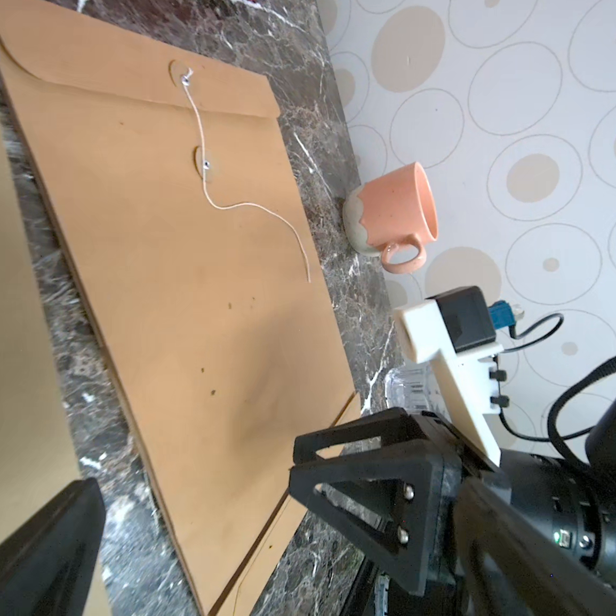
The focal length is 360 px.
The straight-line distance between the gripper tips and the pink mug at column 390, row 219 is 36.8 centimetres.
